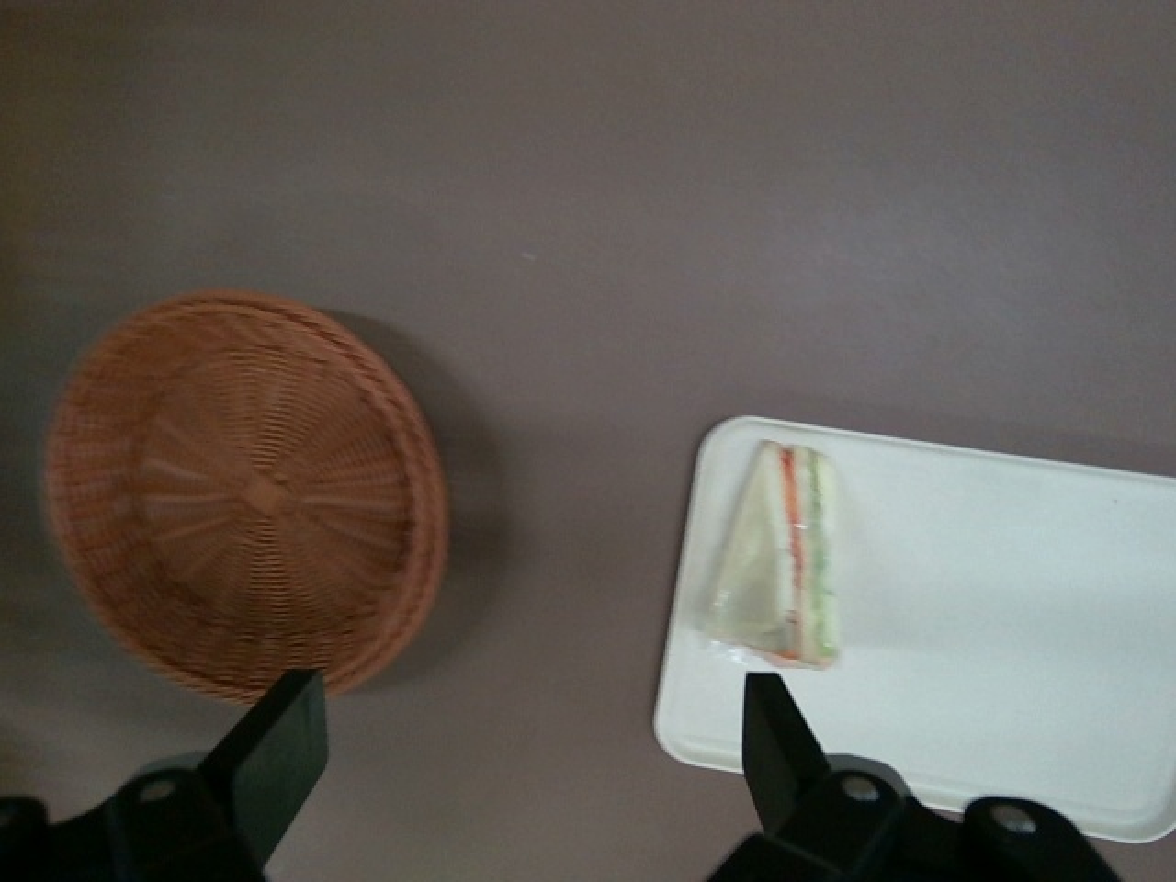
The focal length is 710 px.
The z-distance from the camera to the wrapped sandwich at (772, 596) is 510 millimetres.
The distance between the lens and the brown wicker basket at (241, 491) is 528 millimetres.
